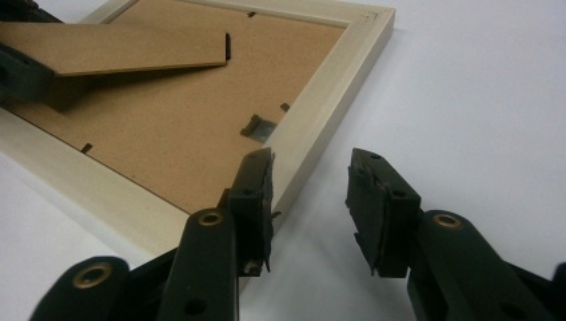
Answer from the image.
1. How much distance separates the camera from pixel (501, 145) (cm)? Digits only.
14.4
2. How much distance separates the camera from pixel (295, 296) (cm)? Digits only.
12.1
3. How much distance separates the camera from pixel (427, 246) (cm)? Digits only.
6.3
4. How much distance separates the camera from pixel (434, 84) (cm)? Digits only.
17.3
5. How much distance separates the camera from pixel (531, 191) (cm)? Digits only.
12.9
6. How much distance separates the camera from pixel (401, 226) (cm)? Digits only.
7.3
